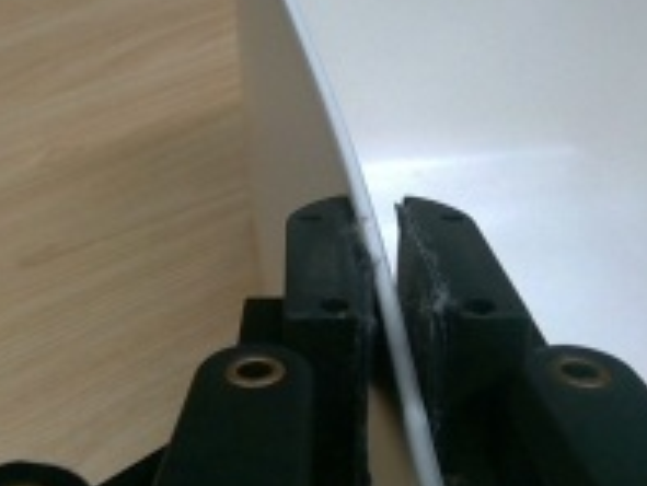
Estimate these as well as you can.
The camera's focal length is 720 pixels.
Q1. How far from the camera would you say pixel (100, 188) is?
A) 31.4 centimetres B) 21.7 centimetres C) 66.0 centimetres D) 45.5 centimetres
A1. A

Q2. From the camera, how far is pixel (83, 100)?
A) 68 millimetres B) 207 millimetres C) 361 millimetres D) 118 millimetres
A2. C

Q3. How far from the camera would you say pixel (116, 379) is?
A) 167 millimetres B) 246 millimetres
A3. B

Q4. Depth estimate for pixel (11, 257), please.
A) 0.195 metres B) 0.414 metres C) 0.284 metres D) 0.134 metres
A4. C

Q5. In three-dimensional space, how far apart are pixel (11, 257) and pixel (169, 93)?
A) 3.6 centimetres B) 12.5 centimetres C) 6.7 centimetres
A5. B

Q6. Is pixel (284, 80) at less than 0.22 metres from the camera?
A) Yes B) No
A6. A

